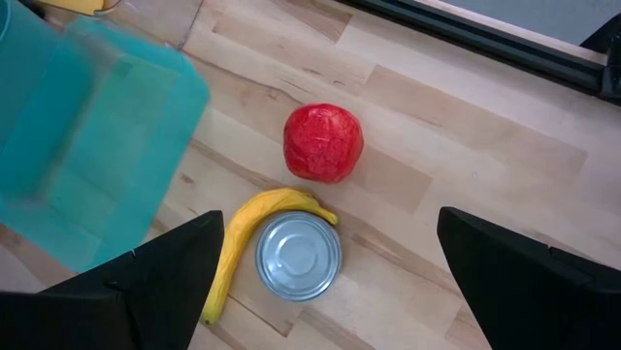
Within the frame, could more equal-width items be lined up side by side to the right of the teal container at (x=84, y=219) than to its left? yes
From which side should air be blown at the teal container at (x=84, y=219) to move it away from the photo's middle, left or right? right
